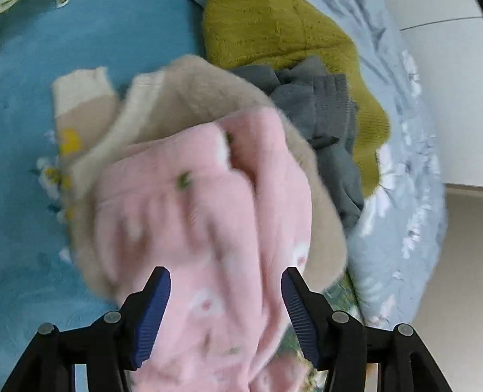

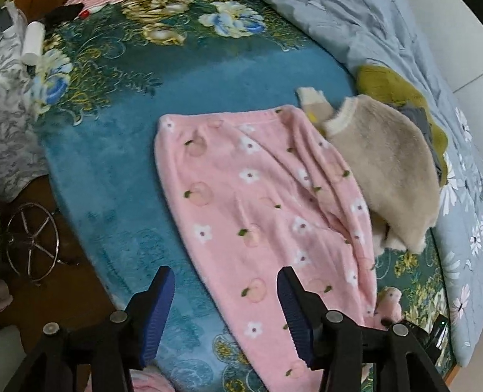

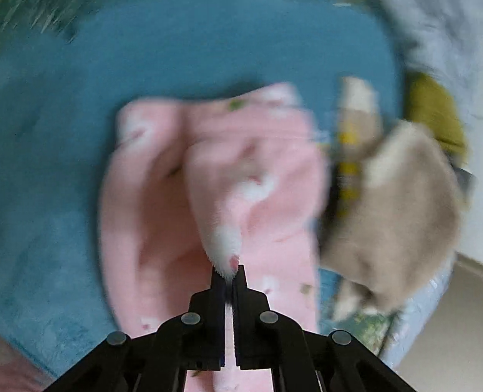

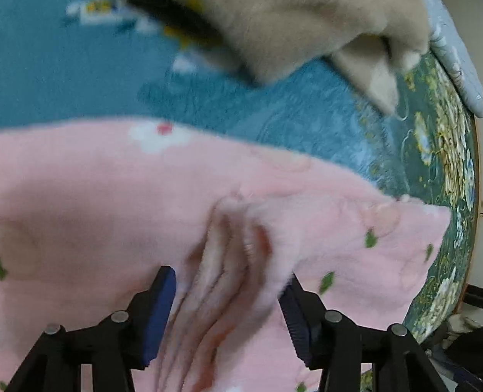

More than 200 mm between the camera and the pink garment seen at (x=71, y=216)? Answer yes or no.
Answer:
No.
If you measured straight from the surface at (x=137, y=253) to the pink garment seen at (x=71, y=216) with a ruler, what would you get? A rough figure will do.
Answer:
41 mm.
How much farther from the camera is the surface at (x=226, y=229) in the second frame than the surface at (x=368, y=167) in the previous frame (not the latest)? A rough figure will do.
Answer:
71 mm.
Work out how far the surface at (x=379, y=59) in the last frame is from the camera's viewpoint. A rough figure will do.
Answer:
200 mm.
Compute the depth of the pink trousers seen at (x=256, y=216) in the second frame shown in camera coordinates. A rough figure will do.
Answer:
403 mm.
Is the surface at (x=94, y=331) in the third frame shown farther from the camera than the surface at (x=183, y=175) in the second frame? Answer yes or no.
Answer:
No.
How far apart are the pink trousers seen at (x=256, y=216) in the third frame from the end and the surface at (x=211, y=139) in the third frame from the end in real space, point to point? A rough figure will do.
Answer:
155 mm.
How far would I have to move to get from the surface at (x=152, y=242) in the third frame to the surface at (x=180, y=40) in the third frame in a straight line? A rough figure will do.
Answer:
203 mm.
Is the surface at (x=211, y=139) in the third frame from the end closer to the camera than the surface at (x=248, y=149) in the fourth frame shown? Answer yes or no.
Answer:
No.
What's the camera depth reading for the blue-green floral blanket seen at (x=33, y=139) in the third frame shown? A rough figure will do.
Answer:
145 mm.
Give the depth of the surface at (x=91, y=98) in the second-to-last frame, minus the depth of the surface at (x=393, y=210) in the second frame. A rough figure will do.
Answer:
-236 mm.
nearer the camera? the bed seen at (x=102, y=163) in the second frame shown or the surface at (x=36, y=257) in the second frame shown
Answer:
The bed seen at (x=102, y=163) in the second frame shown.
